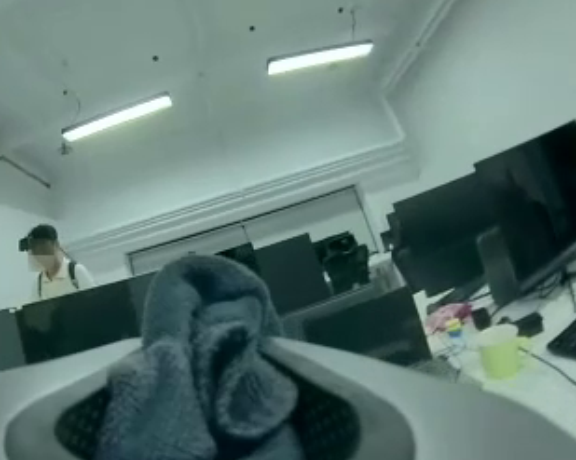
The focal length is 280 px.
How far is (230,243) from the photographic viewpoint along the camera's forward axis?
3786 mm

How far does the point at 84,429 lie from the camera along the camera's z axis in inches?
2.25

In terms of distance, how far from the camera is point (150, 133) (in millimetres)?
3310

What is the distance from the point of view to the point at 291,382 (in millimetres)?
91

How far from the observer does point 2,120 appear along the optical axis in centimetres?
193.4

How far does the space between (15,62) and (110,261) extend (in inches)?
109.55

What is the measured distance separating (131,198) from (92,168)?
790 mm

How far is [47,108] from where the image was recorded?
2.169 m

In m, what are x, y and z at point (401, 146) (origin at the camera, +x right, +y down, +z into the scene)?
(1.649, -1.147, 3.929)

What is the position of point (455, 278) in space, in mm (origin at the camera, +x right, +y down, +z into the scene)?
(604, 177, 991)

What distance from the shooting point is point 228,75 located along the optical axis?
296.8 centimetres

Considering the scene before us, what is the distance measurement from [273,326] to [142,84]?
3.321 meters

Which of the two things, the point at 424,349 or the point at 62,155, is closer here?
the point at 424,349

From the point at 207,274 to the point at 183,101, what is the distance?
3561 millimetres

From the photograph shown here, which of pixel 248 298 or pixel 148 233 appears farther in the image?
pixel 148 233

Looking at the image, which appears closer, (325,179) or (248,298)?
(248,298)

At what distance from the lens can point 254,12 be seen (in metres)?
2.292

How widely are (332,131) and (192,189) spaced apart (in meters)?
2.078

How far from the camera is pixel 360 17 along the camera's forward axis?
2817 mm

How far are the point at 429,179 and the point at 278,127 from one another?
88.07 inches

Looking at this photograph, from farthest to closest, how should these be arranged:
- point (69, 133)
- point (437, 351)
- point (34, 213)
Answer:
1. point (34, 213)
2. point (69, 133)
3. point (437, 351)

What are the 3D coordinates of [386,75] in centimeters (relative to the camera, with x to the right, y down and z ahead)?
(148.3, -211.5, 367.9)

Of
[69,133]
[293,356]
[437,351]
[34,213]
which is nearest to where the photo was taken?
[293,356]
